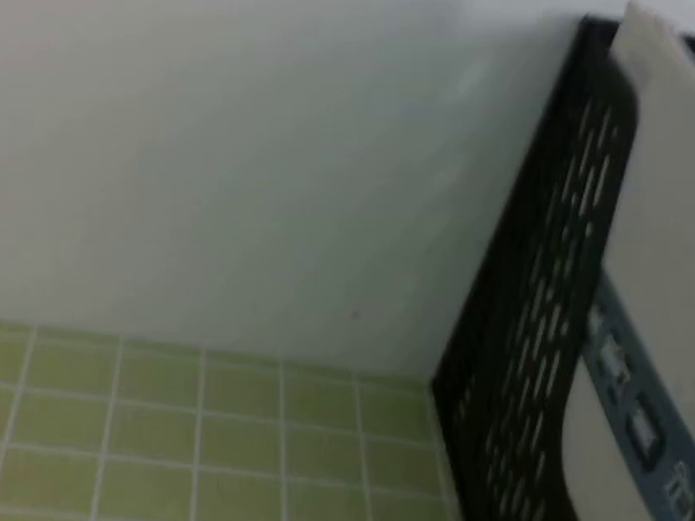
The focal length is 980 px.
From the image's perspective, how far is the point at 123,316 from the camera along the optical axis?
604mm

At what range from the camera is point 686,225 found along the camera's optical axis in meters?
0.378

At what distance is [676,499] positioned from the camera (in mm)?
369

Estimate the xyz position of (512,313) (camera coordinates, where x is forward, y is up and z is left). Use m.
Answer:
(0.540, -0.029, -0.091)

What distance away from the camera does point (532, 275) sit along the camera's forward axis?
520 mm

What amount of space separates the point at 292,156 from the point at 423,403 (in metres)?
0.211

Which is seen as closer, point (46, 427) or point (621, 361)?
point (621, 361)

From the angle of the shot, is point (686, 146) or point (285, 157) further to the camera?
point (285, 157)

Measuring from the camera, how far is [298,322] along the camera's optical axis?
0.618 m

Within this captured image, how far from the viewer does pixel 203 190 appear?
55.3 centimetres

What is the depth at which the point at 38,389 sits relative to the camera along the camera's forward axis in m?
0.585

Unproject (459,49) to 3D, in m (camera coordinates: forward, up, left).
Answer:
(0.511, 0.111, -0.058)

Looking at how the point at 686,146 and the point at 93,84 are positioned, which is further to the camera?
the point at 93,84

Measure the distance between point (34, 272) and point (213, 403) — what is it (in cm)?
13.0

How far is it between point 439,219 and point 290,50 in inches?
5.43

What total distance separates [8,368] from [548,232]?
324 mm

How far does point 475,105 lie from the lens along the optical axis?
1.748ft

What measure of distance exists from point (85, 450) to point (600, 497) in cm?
28.7

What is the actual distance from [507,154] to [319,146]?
0.106 m

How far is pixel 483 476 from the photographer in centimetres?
55.6

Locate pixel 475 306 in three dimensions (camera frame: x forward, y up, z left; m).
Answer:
(0.600, -0.028, -0.078)
